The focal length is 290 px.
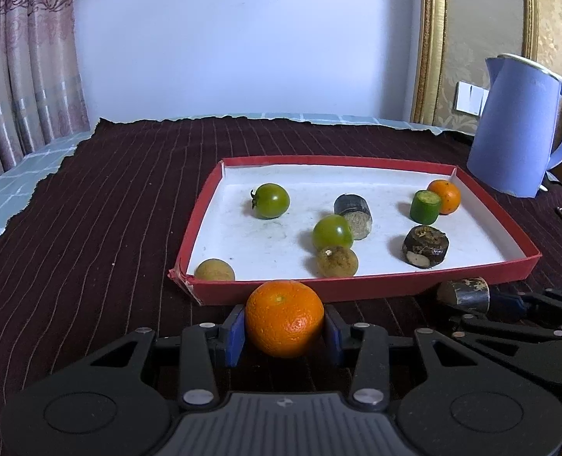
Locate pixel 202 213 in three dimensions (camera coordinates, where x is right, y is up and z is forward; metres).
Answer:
(-0.071, 0.014, 0.257)

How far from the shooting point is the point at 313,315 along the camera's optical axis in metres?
0.129

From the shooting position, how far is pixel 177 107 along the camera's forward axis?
0.915 metres

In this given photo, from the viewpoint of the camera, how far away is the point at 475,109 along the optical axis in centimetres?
67.4

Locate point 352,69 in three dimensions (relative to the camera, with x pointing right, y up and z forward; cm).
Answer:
(21.7, 49.2, 78.4)

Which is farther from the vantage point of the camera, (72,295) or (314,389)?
(72,295)

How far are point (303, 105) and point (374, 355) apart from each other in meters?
0.910

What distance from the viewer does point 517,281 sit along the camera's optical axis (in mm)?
213

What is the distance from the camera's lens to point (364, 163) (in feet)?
1.115

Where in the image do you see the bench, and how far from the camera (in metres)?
[112, 202], 0.323 metres

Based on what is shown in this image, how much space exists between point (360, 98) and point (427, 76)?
0.236m

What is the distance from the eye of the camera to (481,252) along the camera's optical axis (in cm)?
24.8

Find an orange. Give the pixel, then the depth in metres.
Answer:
(285, 317), 0.126 metres

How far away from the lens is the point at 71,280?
211 millimetres

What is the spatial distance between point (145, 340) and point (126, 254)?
19.0 cm

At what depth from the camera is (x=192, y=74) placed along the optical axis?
0.846 m

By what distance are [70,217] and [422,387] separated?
38.6 cm

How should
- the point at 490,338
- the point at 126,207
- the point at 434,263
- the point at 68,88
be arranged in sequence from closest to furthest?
the point at 490,338 → the point at 434,263 → the point at 126,207 → the point at 68,88

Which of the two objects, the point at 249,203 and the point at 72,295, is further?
the point at 249,203

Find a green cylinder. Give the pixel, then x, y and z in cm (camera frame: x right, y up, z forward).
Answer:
[426, 207], at (14.9, 2.2, 27.3)
